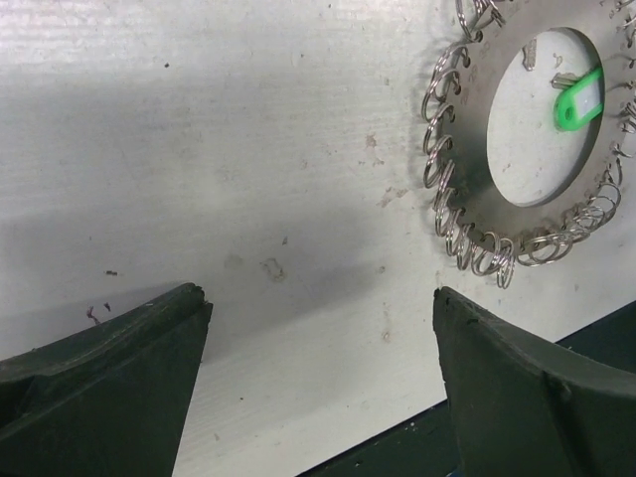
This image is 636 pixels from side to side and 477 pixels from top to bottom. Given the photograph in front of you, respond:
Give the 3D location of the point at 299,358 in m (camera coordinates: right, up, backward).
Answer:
(-0.008, -0.051, -0.184)

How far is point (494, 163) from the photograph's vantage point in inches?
8.15

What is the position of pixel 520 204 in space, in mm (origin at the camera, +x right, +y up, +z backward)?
(108, 18, -226)

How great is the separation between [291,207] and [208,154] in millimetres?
36

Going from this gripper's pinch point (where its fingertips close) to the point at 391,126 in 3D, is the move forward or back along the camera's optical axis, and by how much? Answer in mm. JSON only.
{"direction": "forward", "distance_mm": 23}

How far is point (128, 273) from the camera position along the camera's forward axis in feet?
0.46

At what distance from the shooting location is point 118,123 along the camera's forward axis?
5.00 inches

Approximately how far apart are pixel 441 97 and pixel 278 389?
0.14 meters

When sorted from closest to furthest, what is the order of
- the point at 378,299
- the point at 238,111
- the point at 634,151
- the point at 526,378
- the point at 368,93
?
the point at 526,378 → the point at 238,111 → the point at 368,93 → the point at 378,299 → the point at 634,151

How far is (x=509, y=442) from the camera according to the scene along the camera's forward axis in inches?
3.17

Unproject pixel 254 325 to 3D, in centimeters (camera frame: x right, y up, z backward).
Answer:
(-2.4, -3.4, -16.8)

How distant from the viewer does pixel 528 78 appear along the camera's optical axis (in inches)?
7.94

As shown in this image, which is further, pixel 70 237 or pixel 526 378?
pixel 70 237

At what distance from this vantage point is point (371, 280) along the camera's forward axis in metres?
0.19

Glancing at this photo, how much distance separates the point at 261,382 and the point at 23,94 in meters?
0.13

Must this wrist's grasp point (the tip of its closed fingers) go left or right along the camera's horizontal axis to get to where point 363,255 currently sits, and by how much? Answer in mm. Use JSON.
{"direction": "right", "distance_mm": 20}

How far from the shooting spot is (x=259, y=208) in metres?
0.16

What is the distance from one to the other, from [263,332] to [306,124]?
82 mm

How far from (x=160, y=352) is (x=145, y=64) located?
0.268 ft

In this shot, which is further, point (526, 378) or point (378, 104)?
point (378, 104)

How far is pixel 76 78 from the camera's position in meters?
0.12

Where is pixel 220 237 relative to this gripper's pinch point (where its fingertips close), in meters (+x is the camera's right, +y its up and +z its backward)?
(-0.034, 0.019, -0.002)

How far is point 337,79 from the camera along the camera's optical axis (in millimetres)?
156

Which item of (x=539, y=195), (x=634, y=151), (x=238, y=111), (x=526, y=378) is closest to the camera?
(x=526, y=378)

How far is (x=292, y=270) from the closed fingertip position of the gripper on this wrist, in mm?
23

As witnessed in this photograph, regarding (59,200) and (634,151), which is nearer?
(59,200)

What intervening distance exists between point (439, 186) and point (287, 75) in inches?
3.10
